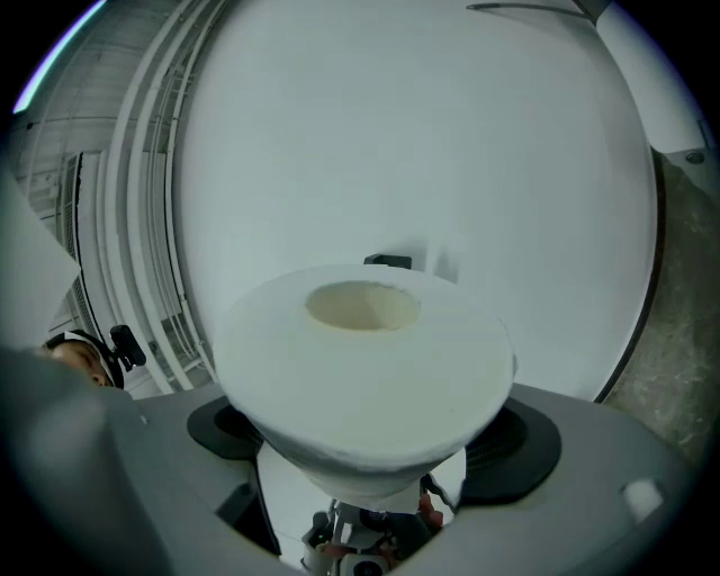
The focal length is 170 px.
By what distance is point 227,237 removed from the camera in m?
0.586

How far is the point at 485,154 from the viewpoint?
270mm

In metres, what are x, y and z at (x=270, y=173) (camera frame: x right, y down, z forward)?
(-0.282, -0.356, 0.434)

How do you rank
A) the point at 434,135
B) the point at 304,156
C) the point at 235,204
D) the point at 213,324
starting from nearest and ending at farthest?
the point at 434,135 → the point at 304,156 → the point at 235,204 → the point at 213,324

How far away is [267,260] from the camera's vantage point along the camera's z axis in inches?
21.64

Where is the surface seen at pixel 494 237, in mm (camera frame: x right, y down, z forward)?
(312, -117, 330)

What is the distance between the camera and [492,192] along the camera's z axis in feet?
0.975

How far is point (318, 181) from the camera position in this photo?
403 millimetres

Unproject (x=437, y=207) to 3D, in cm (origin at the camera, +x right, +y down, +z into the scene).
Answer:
(17.3, -18.4, 34.9)

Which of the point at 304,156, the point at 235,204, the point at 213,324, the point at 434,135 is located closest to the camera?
the point at 434,135

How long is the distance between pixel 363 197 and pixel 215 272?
0.805 metres

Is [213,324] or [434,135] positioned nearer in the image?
[434,135]

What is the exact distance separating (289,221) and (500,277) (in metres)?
0.598

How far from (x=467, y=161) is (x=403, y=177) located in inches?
6.00

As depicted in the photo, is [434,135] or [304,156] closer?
[434,135]

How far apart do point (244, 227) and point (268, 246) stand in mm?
143

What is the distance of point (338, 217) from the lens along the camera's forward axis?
0.425 meters

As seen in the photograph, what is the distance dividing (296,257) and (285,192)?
0.198m

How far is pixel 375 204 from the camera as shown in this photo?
38.7 cm

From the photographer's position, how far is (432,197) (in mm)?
344

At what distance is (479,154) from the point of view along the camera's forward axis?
0.900ft

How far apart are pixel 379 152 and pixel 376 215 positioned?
15.4 cm

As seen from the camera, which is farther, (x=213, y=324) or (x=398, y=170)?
(x=213, y=324)
